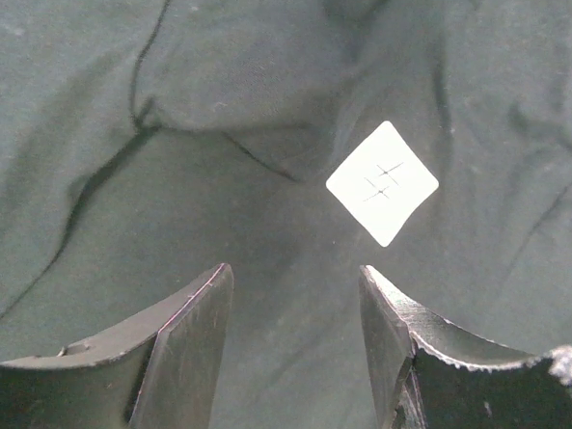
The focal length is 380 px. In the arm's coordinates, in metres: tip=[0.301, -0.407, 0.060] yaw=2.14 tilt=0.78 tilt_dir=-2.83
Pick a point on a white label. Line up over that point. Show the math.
White label: at (382, 182)
Spot straight below the gripper: (275, 250)
Error right in the image ~ 0.059 m
Error up in the image ~ 0.035 m
Image right, in the arm's axes = (cos(yaw), sin(yaw)) = (cos(2.14), sin(2.14)) = (-0.539, 0.842)
Image up, in the arm's axes = (-sin(yaw), cos(yaw)) = (-0.842, -0.539)
Move = error right * image right + error up * image up = 0.059 * (-0.539, 0.842) + 0.035 * (-0.842, -0.539) = (-0.061, 0.031) m
New position = tip + move = (0.301, -0.407) + (-0.061, 0.031) = (0.240, -0.376) m
Length of the move = sqrt((-0.061)**2 + 0.031**2) = 0.068 m
Already lined up (within 0.02 m)? 0.068 >= 0.02, so no
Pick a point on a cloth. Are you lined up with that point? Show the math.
Cloth: at (180, 113)
Spot straight below the gripper: (275, 250)
Error right in the image ~ -0.042 m
Error up in the image ~ 0.064 m
Image right, in the arm's axes = (cos(yaw), sin(yaw)) = (cos(2.14), sin(2.14)) = (-0.539, 0.842)
Image up, in the arm's axes = (-sin(yaw), cos(yaw)) = (-0.842, -0.539)
Move = error right * image right + error up * image up = -0.042 * (-0.539, 0.842) + 0.064 * (-0.842, -0.539) = (-0.031, -0.070) m
New position = tip + move = (0.301, -0.407) + (-0.031, -0.070) = (0.270, -0.477) m
Length of the move = sqrt((-0.031)**2 + (-0.070)**2) = 0.077 m
Lined up (within 0.02 m)? 0.077 >= 0.02, so no
